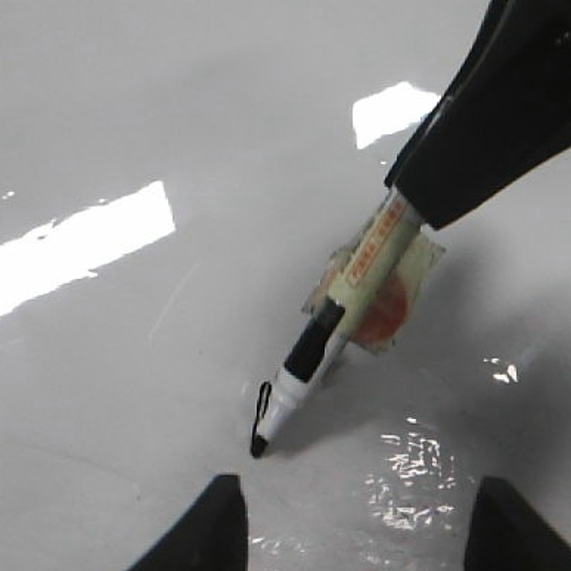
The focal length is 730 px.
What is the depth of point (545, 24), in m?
0.19
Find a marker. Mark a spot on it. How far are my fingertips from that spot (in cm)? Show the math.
Where the fingertips would meet: pixel (355, 527), depth ≈ 11.6 cm
Marker: pixel (394, 227), depth ≈ 22.6 cm
Forward = object depth - fingertip depth = 22.6 - 11.6 = 11.0 cm
Right of the fingertips ≈ 1.2 cm
Down from the fingertips ≈ -6.2 cm
Straight-line distance = sqrt(forward^2 + right^2 + down^2) = sqrt(11.0^2 + 1.2^2 + (-6.2)^2) = 12.7 cm
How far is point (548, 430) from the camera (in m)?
0.32
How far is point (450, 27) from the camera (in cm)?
43.6
